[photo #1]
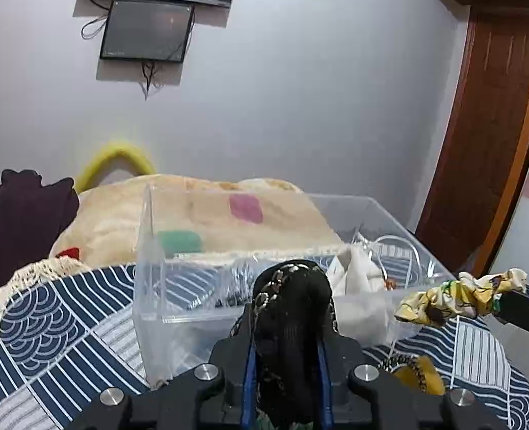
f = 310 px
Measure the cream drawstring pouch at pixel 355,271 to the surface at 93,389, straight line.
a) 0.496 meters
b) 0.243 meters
b
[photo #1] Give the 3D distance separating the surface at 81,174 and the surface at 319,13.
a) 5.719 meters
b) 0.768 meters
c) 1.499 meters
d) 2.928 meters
c
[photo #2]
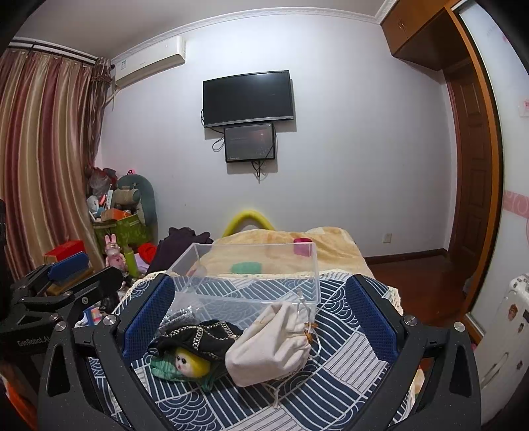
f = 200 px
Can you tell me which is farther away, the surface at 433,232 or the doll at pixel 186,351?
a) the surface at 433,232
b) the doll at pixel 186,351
a
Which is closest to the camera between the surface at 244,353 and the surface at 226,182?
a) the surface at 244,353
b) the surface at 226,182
a
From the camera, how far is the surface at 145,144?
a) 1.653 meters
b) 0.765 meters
a
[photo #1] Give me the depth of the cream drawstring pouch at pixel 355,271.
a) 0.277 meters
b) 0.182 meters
a
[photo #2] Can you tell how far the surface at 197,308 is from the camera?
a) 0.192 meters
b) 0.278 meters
b
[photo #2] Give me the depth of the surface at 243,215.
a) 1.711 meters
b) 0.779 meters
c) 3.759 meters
a
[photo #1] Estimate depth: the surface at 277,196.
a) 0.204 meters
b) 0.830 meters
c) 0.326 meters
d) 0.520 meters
c
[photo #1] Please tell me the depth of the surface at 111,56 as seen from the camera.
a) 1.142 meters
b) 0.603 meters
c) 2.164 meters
a
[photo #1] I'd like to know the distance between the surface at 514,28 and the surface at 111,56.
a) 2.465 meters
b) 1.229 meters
a
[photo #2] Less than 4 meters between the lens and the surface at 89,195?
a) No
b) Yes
b
